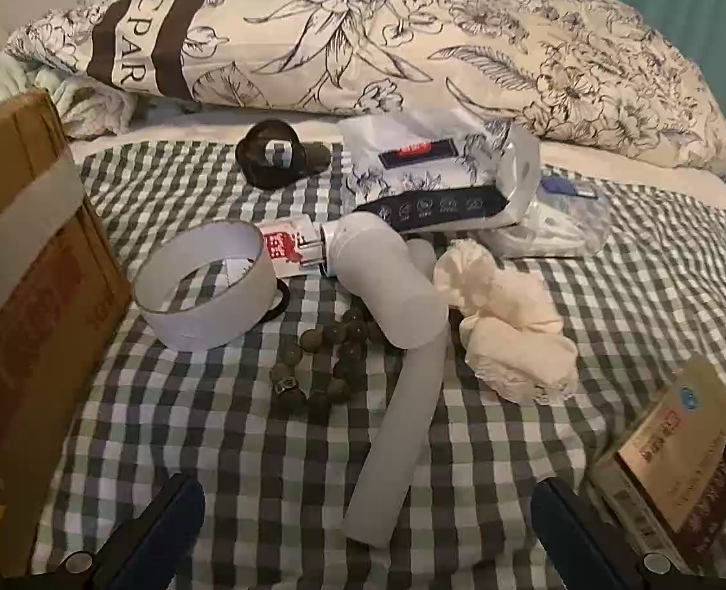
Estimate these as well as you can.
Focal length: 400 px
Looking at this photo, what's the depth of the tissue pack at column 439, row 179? around 250 mm
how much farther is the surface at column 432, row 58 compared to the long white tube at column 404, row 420 around 208 mm
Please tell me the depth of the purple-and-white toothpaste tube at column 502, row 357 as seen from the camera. not in this picture
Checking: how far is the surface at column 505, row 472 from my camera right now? around 156 mm
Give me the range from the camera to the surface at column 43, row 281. around 142 mm
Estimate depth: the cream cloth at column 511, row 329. around 173 mm
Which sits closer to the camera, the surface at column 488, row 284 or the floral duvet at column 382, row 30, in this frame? the surface at column 488, row 284
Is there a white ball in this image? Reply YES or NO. NO
